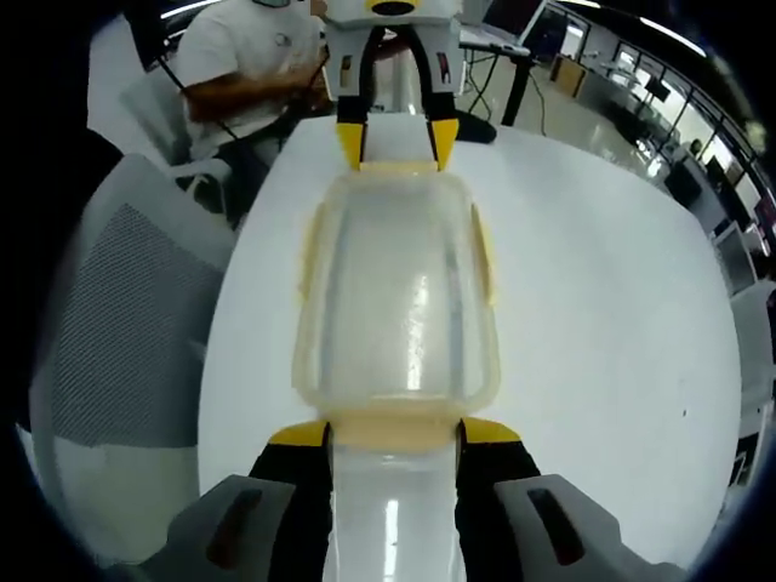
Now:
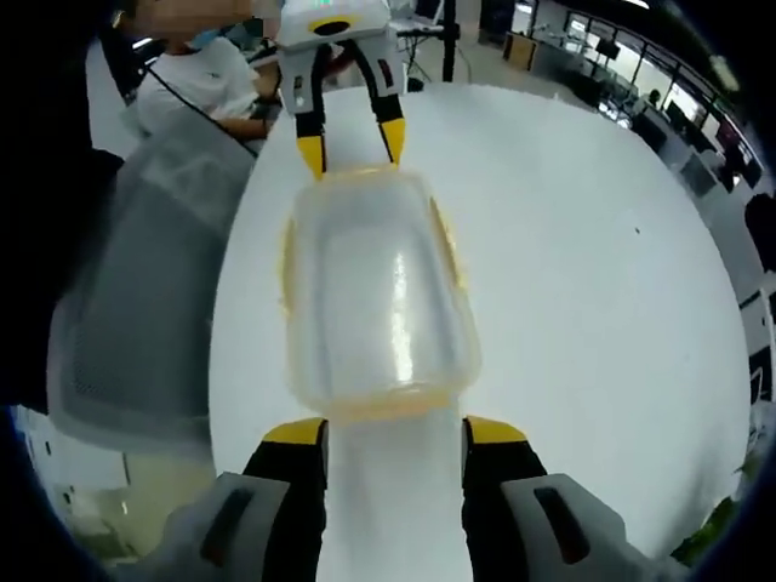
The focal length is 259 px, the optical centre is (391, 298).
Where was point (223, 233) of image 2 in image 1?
[192, 372]
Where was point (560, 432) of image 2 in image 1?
out of view
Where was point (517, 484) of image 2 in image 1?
on the gripper
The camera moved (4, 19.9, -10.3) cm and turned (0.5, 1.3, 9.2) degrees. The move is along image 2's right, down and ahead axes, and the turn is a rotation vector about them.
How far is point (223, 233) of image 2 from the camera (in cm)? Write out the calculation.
Match in image 1: (192, 372)
Lens distortion: too large to triangulate
Depth ≈ 29.4 cm
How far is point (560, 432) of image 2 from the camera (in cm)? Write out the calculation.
Match in image 1: out of view, so can't triangulate
Depth ≈ 16.7 cm
